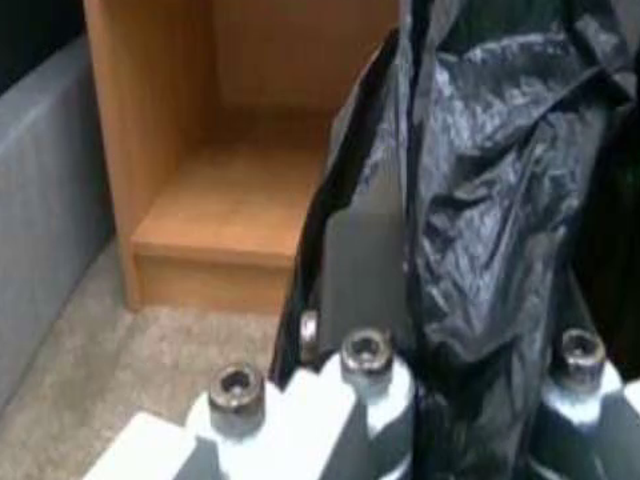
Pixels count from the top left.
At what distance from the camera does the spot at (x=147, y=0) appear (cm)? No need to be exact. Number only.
69
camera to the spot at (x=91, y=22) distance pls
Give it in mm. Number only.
611
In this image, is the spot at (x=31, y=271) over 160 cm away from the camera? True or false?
False.
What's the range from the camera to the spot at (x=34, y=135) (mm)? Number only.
647
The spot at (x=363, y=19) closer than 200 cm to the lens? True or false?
True.
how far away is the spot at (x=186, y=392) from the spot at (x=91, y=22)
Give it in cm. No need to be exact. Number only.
28
